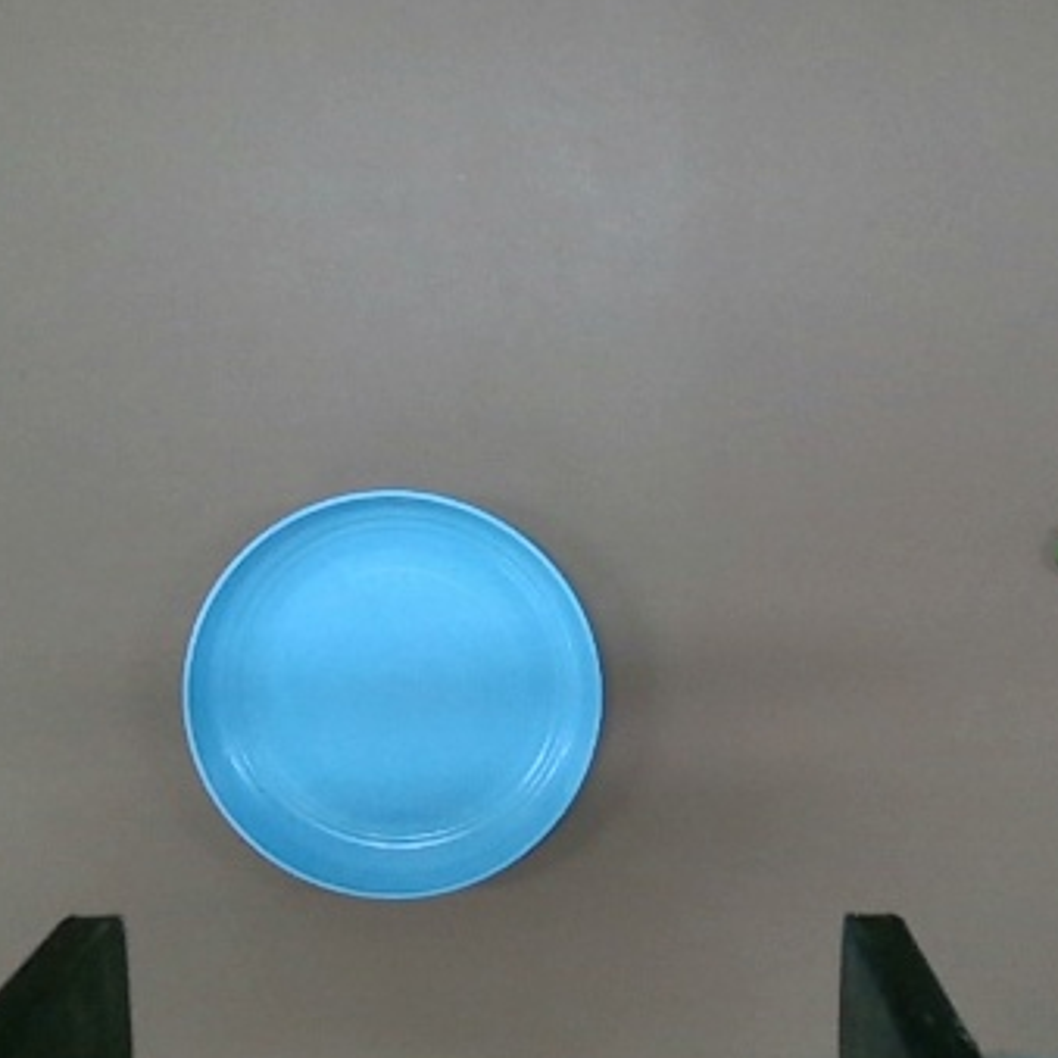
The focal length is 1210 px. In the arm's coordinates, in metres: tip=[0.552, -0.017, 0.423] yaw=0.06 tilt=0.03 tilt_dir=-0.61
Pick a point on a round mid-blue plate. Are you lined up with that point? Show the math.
Round mid-blue plate: at (391, 685)
Spot straight below the gripper: (525, 516)
Gap right in the picture: about -0.067 m
Gap up in the picture: about -0.080 m
Picture right, in the arm's axes = (cos(yaw), sin(yaw)) = (cos(0.06), sin(0.06)) = (0.998, 0.060)
Picture up, in the arm's axes = (-sin(yaw), cos(yaw)) = (-0.060, 0.998)
Move = gap right * picture right + gap up * picture up = -0.067 * (0.998, 0.060) + (-0.080) * (-0.060, 0.998) = (-0.062, -0.084) m
Target = tip + move = (0.552, -0.017) + (-0.062, -0.084) = (0.490, -0.101) m
Length of the move = sqrt((-0.062)^2 + (-0.084)^2) = 0.104 m
Lined up (within 0.02 m)? 0.104 >= 0.02, so no
